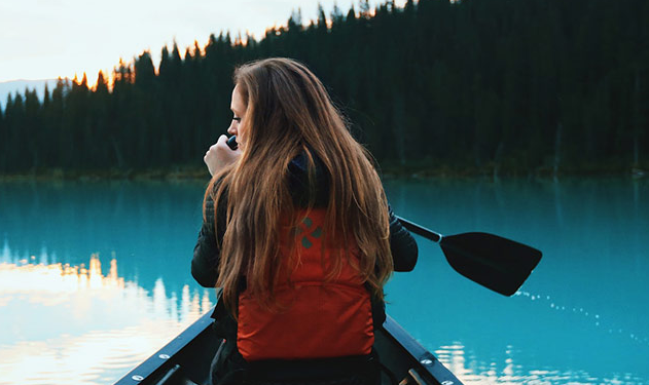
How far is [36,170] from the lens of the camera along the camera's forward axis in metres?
70.6

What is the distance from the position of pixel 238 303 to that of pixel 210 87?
70.4 meters

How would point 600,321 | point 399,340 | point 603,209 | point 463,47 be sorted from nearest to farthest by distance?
1. point 399,340
2. point 600,321
3. point 603,209
4. point 463,47

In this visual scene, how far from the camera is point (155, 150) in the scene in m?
66.5

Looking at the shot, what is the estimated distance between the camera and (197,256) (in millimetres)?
2027

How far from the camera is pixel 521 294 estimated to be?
358 inches

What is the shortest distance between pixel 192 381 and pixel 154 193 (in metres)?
34.1

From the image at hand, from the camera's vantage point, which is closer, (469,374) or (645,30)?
(469,374)

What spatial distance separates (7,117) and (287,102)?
3289 inches

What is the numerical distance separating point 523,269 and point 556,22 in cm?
5981

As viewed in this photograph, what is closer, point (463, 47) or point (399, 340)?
point (399, 340)

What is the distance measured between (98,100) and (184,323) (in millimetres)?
73389

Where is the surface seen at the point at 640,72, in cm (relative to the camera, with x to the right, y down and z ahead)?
(2247, -861, 4877)

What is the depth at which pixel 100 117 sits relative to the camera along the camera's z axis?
7199 cm

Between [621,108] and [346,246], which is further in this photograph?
[621,108]

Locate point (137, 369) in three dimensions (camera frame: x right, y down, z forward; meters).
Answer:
(-0.74, 0.70, 2.70)

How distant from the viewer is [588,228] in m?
15.2

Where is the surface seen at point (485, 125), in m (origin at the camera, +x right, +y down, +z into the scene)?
(12.15, -5.08, 51.41)

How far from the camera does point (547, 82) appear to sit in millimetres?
53040

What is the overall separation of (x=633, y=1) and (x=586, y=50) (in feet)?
24.4

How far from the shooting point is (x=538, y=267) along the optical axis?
424 inches

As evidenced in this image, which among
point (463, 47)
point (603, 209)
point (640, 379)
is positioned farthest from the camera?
point (463, 47)

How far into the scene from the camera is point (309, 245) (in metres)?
1.85
